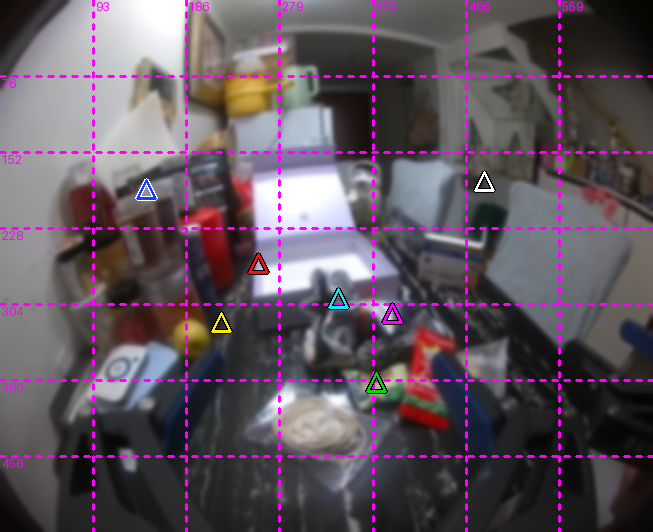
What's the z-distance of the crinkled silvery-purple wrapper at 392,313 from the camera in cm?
It's 30.2 centimeters away.
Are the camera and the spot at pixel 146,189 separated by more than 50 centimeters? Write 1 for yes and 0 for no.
0
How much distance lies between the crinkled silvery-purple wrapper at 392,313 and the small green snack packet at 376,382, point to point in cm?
My estimate is 8.9 centimeters.
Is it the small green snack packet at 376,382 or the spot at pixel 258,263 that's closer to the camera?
I'd say the small green snack packet at 376,382.
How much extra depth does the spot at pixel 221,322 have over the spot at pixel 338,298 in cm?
Roughly 8.7 centimeters farther from the camera.
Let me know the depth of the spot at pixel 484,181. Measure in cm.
Looks like 189.6 centimeters.
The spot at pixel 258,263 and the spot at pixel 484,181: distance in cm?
Around 233.5 centimeters.
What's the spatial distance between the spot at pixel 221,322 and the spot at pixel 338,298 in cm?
The distance is about 20.9 centimeters.
